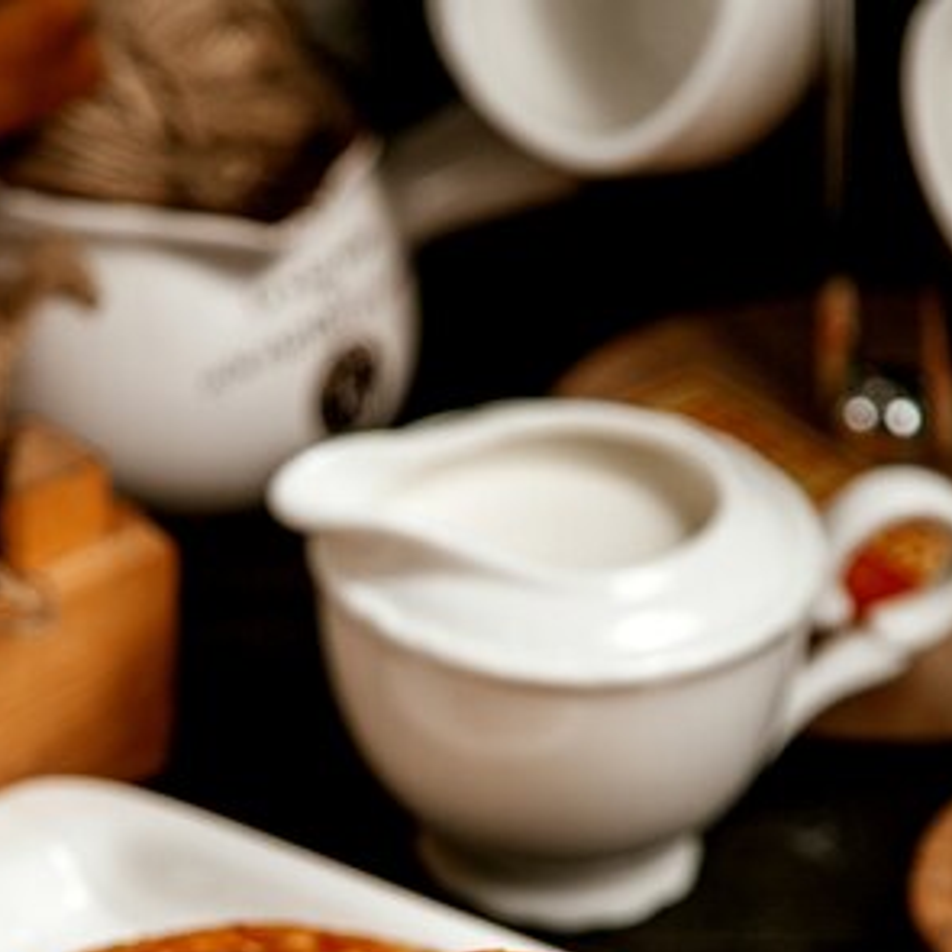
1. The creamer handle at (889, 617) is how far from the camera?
77.1 cm or so.
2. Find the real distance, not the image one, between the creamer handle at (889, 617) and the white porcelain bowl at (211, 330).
Roughly 14.2 cm in a straight line.
